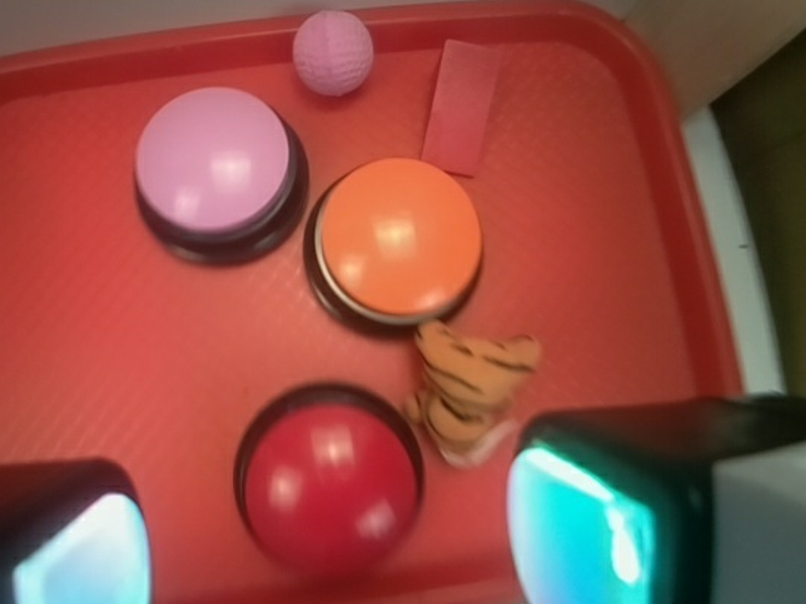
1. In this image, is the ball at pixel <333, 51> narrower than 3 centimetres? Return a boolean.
false
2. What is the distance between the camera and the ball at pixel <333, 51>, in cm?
Relative to the camera, the ball at pixel <333, 51> sits at a depth of 23.7 centimetres.
